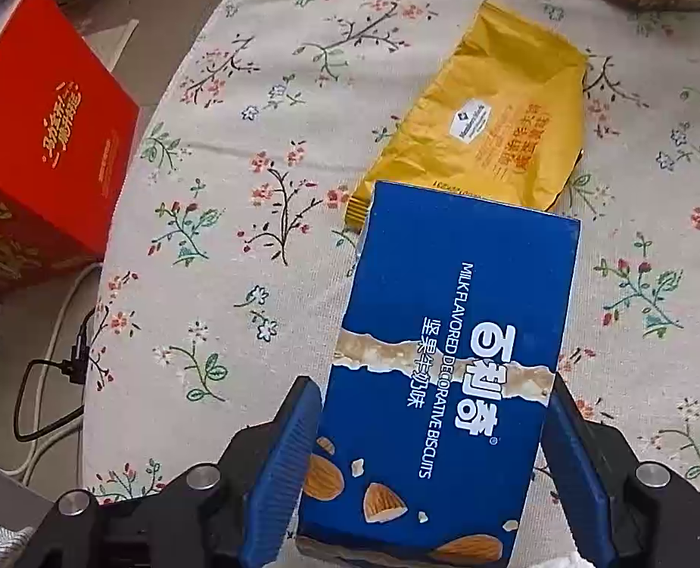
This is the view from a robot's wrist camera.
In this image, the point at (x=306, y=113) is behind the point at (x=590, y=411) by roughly 2.6 inches.
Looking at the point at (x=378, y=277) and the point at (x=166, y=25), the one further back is the point at (x=166, y=25).
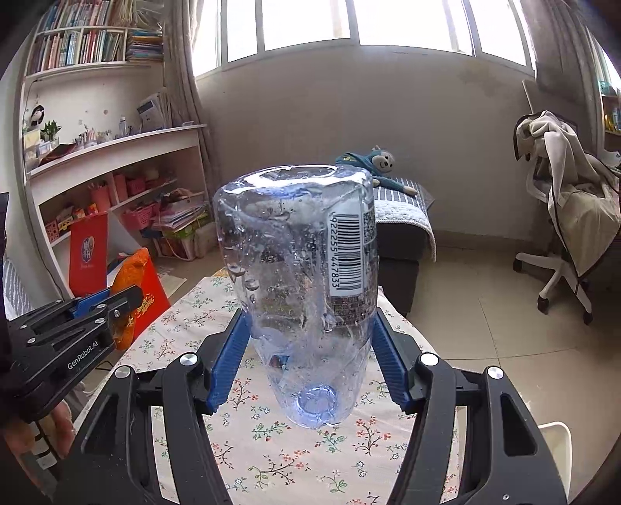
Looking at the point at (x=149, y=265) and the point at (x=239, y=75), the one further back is the point at (x=239, y=75).
